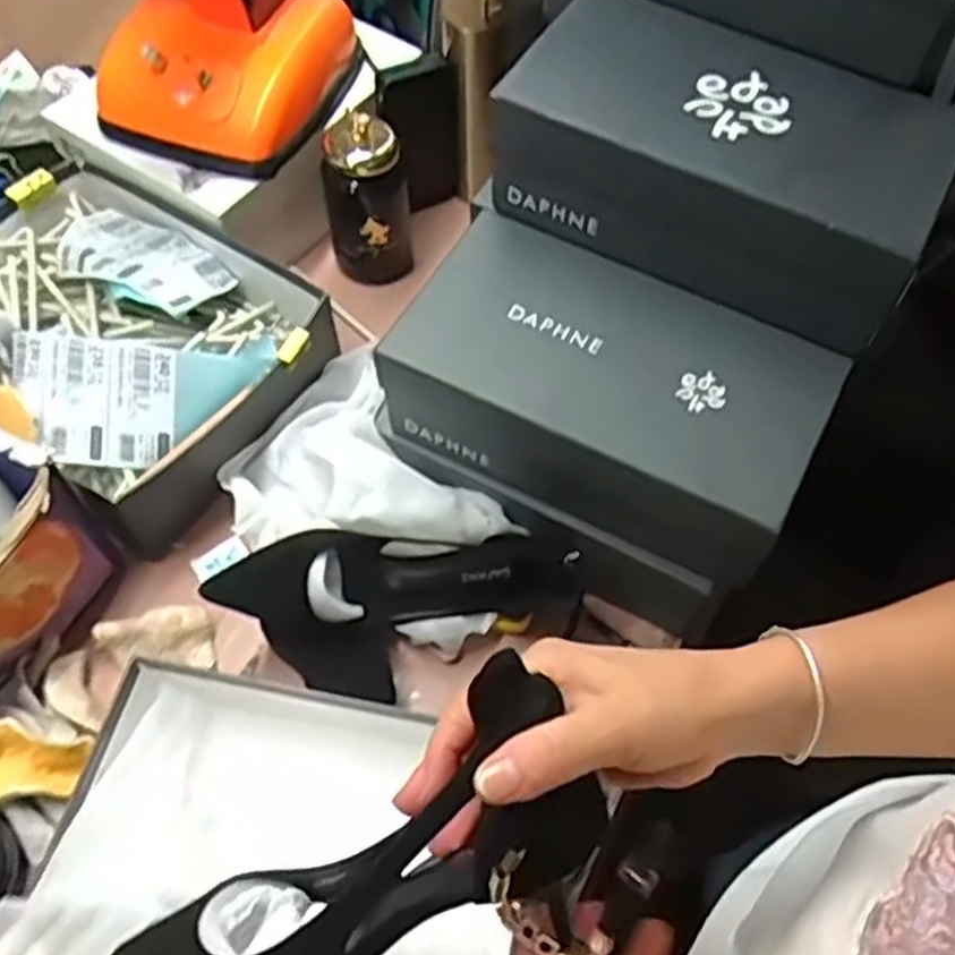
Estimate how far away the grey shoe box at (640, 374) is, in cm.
63.9
